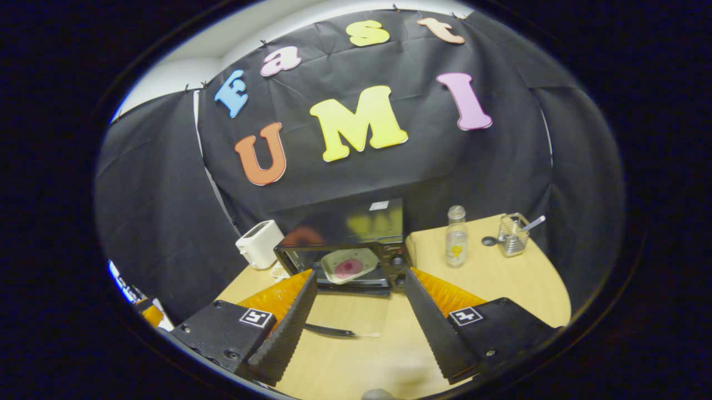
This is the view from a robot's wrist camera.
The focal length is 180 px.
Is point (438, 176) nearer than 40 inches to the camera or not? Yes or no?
yes
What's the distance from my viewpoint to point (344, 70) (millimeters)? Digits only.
556
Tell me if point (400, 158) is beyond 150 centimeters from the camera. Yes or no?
no
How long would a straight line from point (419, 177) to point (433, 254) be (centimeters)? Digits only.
33.4
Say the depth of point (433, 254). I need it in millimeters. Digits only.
500
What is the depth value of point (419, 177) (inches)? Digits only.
25.8
